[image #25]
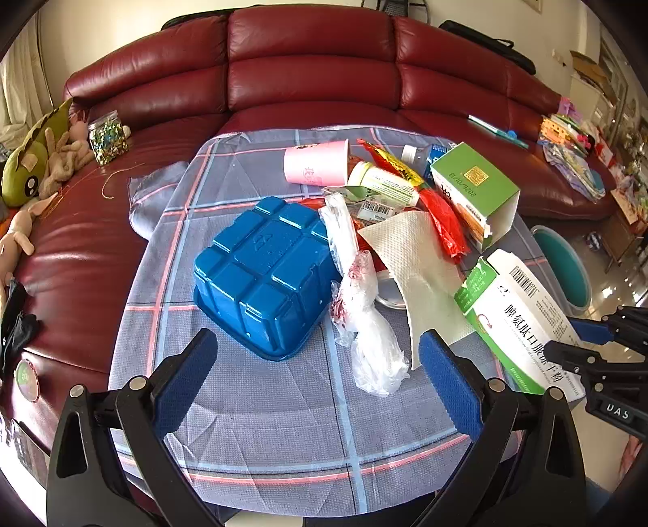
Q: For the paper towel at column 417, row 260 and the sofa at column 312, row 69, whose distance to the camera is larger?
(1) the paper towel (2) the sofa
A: (2) the sofa
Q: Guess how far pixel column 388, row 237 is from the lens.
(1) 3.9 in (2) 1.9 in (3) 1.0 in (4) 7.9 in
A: (4) 7.9 in
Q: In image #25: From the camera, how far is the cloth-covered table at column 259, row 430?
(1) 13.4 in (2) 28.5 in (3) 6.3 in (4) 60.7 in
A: (3) 6.3 in
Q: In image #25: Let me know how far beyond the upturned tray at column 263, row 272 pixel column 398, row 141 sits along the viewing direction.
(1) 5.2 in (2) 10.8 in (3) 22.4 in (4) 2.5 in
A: (2) 10.8 in
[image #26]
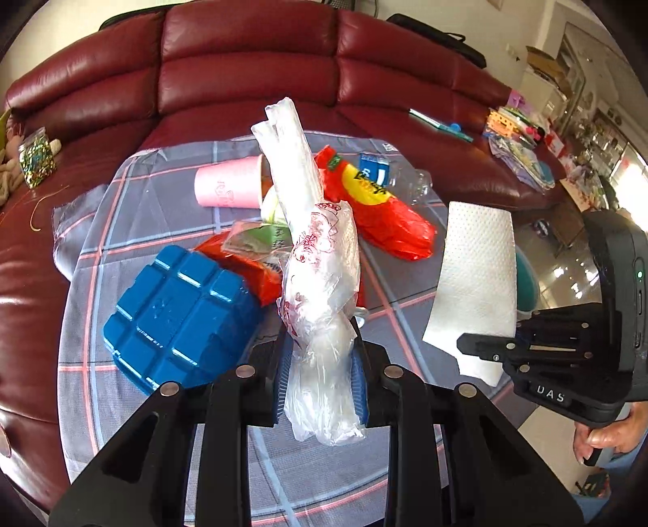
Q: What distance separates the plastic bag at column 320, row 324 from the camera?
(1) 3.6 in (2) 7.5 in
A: (1) 3.6 in
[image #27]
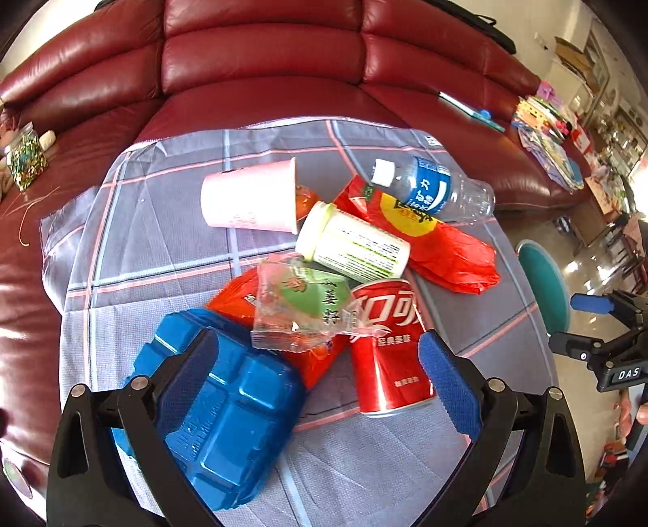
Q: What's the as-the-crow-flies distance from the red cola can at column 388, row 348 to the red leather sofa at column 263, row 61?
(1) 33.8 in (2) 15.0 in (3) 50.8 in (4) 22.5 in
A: (1) 33.8 in
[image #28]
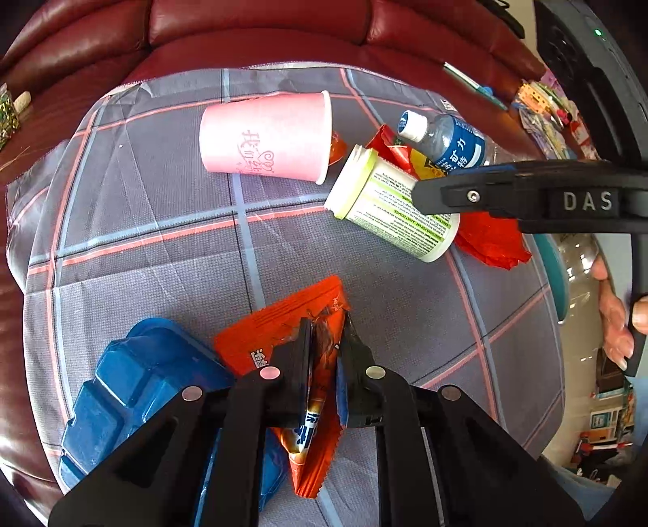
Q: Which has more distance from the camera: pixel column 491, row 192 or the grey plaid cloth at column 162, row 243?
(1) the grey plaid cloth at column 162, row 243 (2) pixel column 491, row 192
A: (1) the grey plaid cloth at column 162, row 243
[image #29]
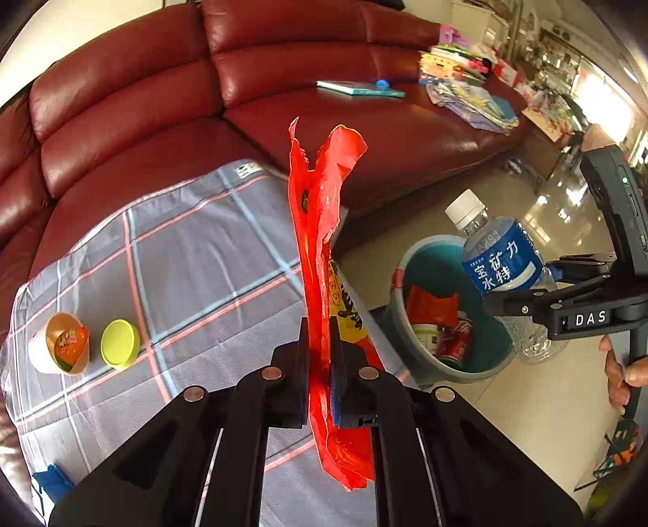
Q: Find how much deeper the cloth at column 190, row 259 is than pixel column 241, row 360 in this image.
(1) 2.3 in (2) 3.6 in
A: (1) 2.3 in
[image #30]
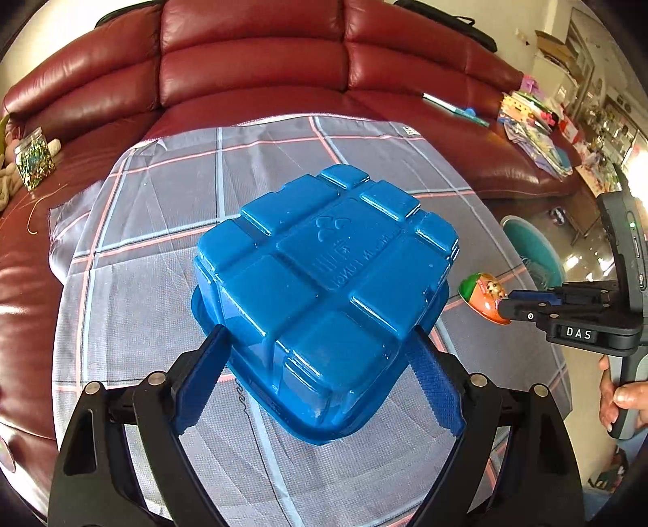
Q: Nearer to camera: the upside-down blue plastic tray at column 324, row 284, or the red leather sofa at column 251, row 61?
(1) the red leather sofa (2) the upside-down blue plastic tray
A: (2) the upside-down blue plastic tray
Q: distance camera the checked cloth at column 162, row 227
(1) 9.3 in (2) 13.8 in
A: (1) 9.3 in
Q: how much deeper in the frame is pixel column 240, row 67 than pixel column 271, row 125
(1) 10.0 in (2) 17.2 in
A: (1) 10.0 in
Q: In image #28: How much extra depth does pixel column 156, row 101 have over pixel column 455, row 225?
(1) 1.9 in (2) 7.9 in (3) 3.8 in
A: (1) 1.9 in
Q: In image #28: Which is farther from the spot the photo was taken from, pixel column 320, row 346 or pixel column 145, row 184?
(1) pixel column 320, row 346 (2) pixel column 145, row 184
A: (2) pixel column 145, row 184
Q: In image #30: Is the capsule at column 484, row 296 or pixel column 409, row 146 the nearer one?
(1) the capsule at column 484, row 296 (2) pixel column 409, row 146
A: (1) the capsule at column 484, row 296
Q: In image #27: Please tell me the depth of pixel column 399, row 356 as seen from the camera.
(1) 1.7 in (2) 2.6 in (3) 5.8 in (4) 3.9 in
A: (3) 5.8 in
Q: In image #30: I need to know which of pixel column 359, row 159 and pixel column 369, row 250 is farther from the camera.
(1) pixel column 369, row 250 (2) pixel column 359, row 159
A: (2) pixel column 359, row 159
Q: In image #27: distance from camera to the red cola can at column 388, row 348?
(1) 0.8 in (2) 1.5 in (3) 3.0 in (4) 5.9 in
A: (4) 5.9 in
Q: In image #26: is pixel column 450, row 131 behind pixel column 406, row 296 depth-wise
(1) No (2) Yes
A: (2) Yes
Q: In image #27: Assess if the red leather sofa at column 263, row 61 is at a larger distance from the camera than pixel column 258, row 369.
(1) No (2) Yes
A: (2) Yes
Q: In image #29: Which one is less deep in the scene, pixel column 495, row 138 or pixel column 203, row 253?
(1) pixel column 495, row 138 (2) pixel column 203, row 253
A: (2) pixel column 203, row 253
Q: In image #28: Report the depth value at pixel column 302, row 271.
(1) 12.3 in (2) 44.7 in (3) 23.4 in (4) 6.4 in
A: (4) 6.4 in
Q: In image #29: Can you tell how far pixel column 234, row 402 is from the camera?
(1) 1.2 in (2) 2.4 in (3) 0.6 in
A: (2) 2.4 in
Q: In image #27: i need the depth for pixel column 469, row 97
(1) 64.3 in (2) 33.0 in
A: (2) 33.0 in
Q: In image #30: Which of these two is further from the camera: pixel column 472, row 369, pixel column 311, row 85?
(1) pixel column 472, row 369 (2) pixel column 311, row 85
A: (2) pixel column 311, row 85
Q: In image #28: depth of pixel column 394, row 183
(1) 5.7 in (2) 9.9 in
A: (1) 5.7 in
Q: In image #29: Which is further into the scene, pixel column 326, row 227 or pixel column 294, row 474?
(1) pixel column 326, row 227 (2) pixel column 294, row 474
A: (2) pixel column 294, row 474
